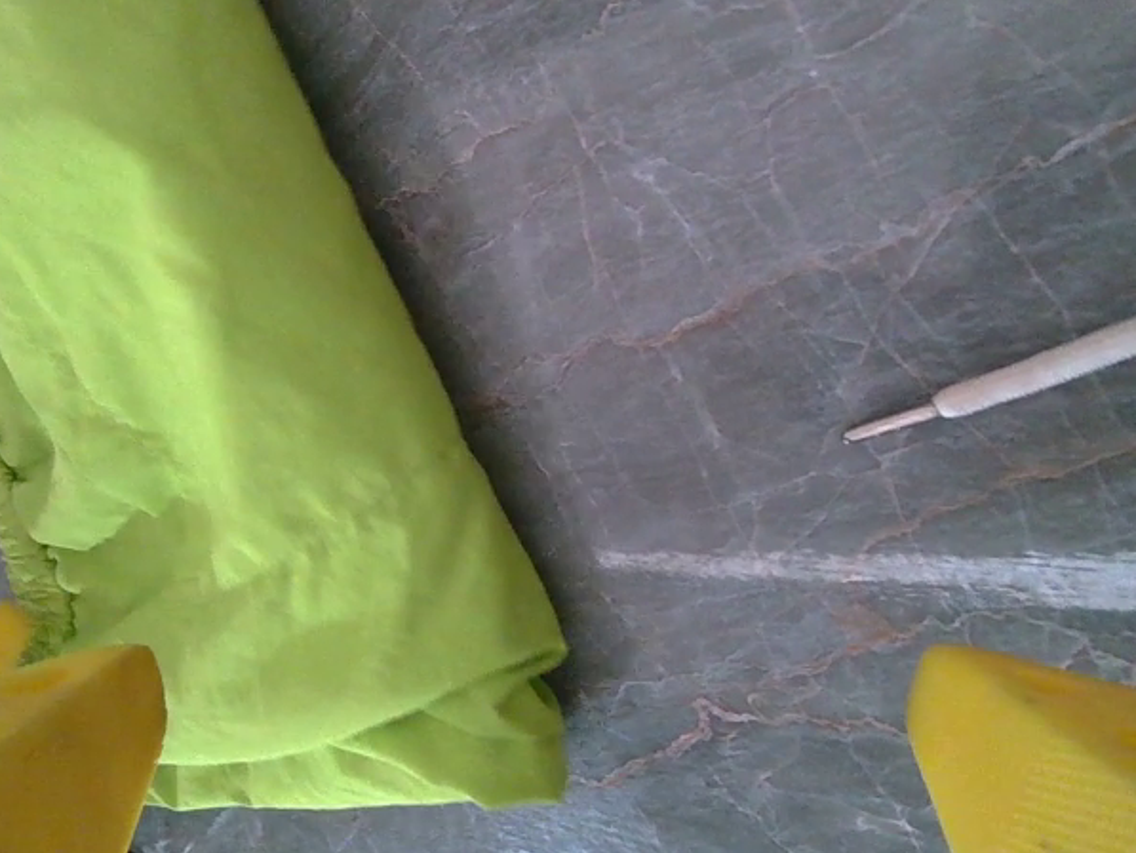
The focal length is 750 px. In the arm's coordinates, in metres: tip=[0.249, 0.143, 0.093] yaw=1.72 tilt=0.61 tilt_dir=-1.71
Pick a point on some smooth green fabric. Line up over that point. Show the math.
Smooth green fabric: pixel (181, 396)
Where the gripper would land: (745, 481)
Error right in the image ~ -0.130 m
Error up in the image ~ 0.008 m
Image right, in the arm's axes = (cos(yaw), sin(yaw)) = (cos(1.72), sin(1.72)) = (-0.149, 0.989)
Image up, in the arm's axes = (-sin(yaw), cos(yaw)) = (-0.989, -0.149)
Move = error right * image right + error up * image up = -0.130 * (-0.149, 0.989) + 0.008 * (-0.989, -0.149) = (0.011, -0.130) m
Target = tip + move = (0.249, 0.143) + (0.011, -0.130) = (0.260, 0.013) m
Distance to move = sqrt(0.011**2 + (-0.130)**2) = 0.130 m
Already lined up (within 0.02 m)? 0.130 >= 0.02, so no
